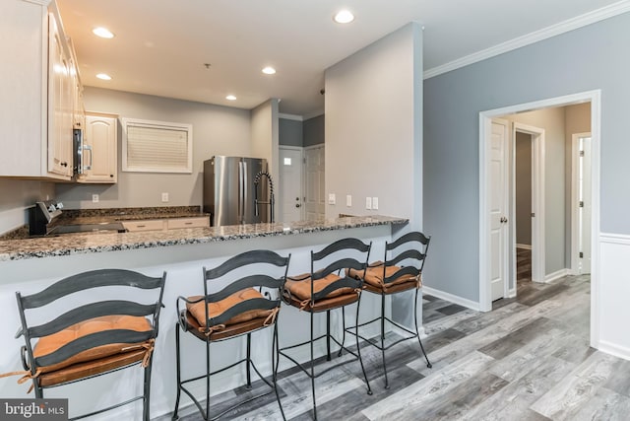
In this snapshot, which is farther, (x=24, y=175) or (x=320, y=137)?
(x=320, y=137)

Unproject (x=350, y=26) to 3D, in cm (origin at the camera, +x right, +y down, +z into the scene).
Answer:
(32, -162, 287)

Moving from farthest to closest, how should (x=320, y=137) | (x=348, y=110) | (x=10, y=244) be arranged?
1. (x=320, y=137)
2. (x=348, y=110)
3. (x=10, y=244)

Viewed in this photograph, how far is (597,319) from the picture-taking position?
2.73 m

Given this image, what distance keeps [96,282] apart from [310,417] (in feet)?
4.63

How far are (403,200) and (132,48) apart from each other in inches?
122

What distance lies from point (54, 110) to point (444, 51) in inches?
136

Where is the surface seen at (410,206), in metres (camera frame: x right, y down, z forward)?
(0.85, -0.04, 2.90)

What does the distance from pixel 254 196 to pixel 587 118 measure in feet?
16.0

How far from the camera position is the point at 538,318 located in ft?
11.0

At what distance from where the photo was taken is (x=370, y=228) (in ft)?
9.59

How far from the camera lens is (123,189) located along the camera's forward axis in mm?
4785

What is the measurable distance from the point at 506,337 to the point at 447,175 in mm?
1831

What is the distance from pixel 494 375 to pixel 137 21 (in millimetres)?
3982

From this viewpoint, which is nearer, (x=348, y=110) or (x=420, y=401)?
(x=420, y=401)

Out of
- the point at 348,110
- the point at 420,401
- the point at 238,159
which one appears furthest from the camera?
the point at 238,159

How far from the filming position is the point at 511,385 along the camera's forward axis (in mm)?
2238

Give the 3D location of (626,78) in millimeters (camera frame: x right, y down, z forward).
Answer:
(2401, -1016, 2510)

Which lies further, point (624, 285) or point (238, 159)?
point (238, 159)

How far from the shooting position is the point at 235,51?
339 centimetres

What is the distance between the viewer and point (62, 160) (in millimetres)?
2373

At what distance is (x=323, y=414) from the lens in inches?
76.9

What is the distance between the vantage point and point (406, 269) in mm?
2311
